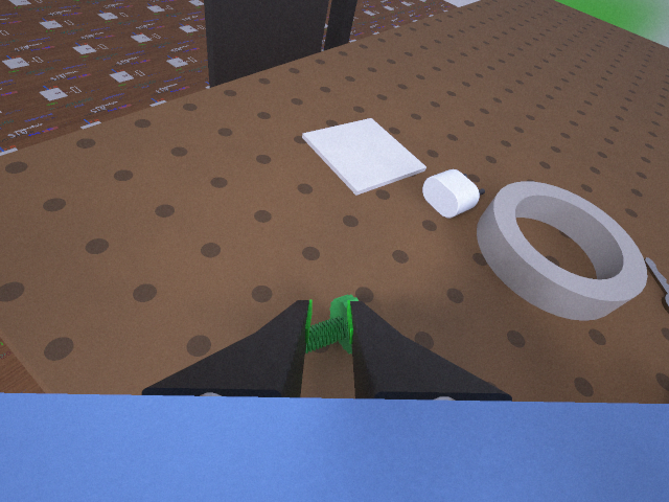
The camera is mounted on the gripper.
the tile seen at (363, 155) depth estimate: 294 mm
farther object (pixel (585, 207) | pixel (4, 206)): Pixel (585, 207)
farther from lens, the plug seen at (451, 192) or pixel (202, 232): The plug seen at (451, 192)
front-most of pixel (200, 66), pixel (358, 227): Pixel (358, 227)
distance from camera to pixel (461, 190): 258 mm
